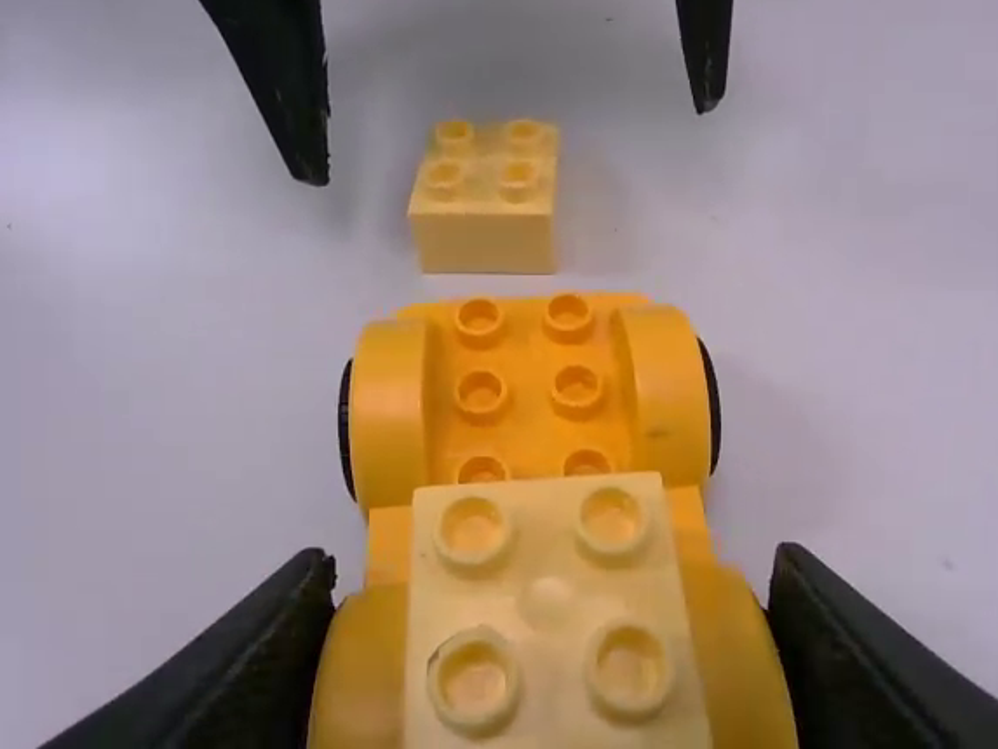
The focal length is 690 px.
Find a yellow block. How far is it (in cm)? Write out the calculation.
Location: (568, 384)
Endpoints: (351, 410), (705, 382)
Apparent size = sqrt((705 - 351)^2 + (410 - 382)^2) = 355 px
Physical size ≈ 5.5 cm
Depth = focal length * physical size / apparent size = 690 * 5.5 / 355 = 10.7 cm
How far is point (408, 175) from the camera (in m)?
0.189
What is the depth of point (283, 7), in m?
0.150
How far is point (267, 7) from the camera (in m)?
0.141
